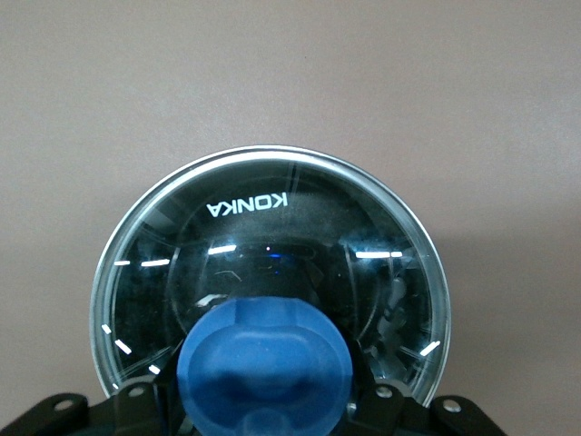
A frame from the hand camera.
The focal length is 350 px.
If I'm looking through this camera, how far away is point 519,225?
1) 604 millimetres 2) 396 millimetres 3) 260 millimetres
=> 3
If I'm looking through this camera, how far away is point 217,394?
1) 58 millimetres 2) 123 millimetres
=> 2
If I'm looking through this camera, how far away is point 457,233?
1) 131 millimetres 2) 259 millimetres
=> 2
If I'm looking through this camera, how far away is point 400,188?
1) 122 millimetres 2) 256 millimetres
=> 2
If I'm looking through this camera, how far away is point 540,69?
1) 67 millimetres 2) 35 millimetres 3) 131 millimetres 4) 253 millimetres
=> 4
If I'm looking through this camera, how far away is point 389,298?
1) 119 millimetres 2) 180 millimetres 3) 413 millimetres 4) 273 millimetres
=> 2
